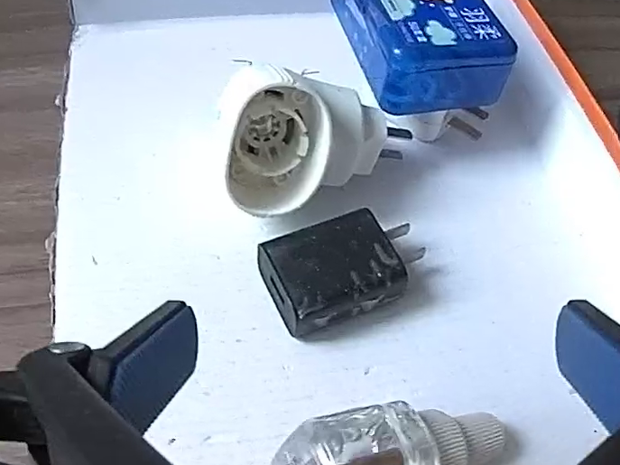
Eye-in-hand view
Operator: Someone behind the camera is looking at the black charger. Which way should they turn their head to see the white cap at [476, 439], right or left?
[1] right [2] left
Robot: [1] right
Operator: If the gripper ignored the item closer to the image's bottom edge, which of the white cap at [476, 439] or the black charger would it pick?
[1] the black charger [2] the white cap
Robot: [1] the black charger
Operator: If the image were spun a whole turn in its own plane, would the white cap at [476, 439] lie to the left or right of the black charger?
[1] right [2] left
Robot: [1] right
